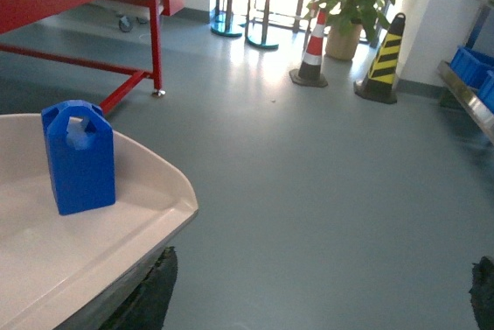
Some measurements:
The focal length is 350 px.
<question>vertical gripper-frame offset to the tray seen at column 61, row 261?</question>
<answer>13.0 cm down</answer>
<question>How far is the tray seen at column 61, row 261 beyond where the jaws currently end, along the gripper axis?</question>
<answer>11.0 cm</answer>
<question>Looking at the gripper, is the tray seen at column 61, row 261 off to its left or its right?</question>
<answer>Left</answer>
